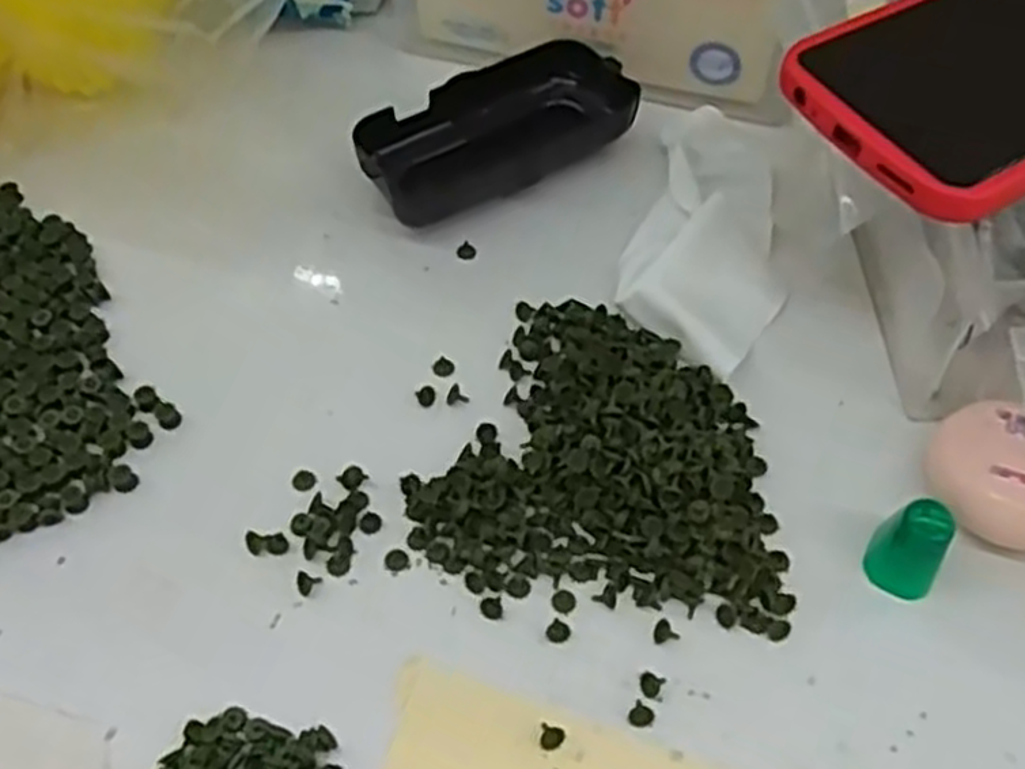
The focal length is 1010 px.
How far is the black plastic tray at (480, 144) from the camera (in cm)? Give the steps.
Endpoints: (368, 177), (620, 63)
Physical span ≈ 10.9 cm
Span in the image = sqrt((620 - 368)^2 + (177 - 63)^2) = 277 px
Depth = focal length * physical span / span in the image = 1010 * 10.9 / 277 = 39.7 cm
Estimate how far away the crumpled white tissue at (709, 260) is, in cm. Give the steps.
Endpoints: (752, 139), (683, 352)
Physical span ≈ 8.3 cm
Span in the image = sqrt((752 - 683)^2 + (352 - 139)^2) = 224 px
Depth = focal length * physical span / span in the image = 1010 * 8.3 / 224 = 37.4 cm
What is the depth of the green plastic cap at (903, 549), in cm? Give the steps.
Endpoints: (930, 498), (887, 593)
Physical span ≈ 3.0 cm
Span in the image = sqrt((930 - 887)^2 + (593 - 498)^2) = 104 px
Depth = focal length * physical span / span in the image = 1010 * 3.0 / 104 = 29.1 cm
